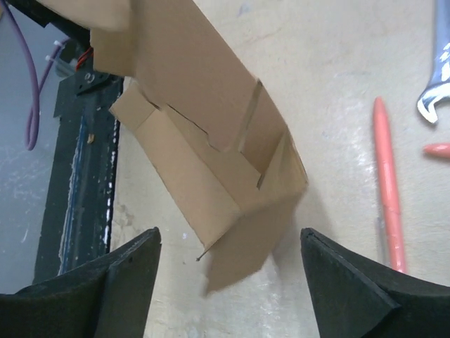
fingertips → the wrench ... 185mm
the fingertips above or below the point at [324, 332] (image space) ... above
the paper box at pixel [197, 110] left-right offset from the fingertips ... left: 12mm
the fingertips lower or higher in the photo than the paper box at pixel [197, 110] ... lower
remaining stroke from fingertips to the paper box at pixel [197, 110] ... 14mm
